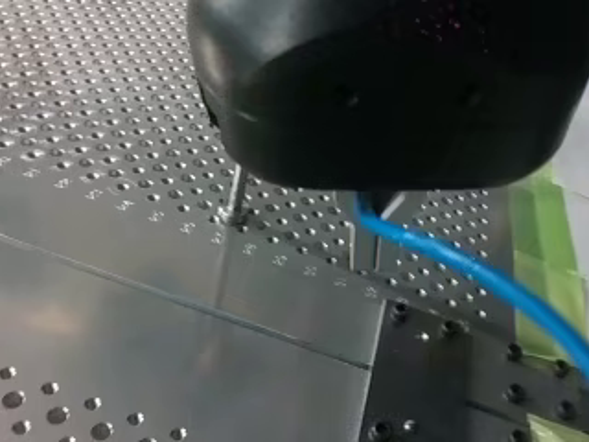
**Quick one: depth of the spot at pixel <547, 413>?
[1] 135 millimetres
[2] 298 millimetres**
2

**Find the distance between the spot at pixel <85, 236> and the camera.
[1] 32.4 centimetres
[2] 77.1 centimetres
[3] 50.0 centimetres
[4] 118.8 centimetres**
1

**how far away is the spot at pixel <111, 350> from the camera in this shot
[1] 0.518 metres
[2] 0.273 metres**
2

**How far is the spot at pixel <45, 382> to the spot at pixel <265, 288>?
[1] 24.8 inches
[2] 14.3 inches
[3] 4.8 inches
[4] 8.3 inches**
3

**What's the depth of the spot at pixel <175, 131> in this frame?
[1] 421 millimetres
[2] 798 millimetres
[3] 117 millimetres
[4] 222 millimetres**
1

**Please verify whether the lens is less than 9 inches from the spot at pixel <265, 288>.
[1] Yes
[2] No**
2

